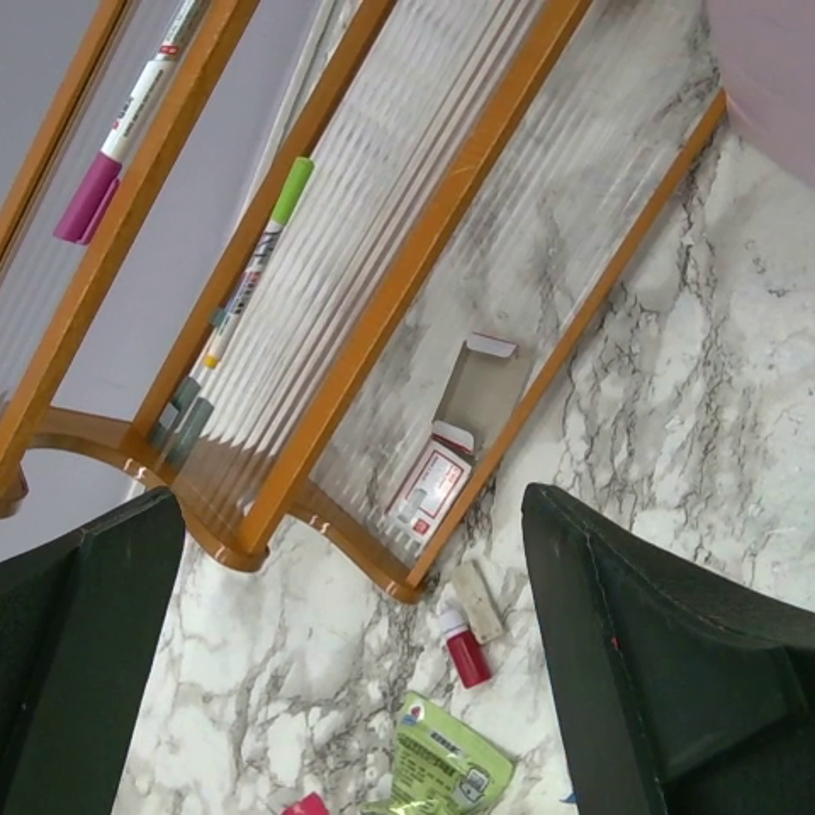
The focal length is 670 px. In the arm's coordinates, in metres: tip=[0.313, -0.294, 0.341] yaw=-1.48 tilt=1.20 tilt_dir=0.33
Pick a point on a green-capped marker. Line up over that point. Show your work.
Green-capped marker: pixel (253, 264)
Spot straight below the gripper: (644, 555)
Gap right in the picture ≈ -0.178 m
Gap up in the picture ≈ 0.176 m
Picture right, in the arm's axes = (cos(yaw), sin(yaw)) = (cos(-1.48), sin(-1.48)) = (0.091, -0.996)
Picture up, in the arm's axes = (-sin(yaw), cos(yaw)) = (0.996, 0.091)
Move = gap right · picture right + gap up · picture up = -0.178 · (0.091, -0.996) + 0.176 · (0.996, 0.091) = (0.159, 0.193) m
Target = tip + move = (0.313, -0.294) + (0.159, 0.193) = (0.472, -0.101) m
Length of the move = √(0.159² + 0.193²) = 0.250 m
Lined up before moving (within 0.02 m)? 0.250 ≥ 0.02, so no
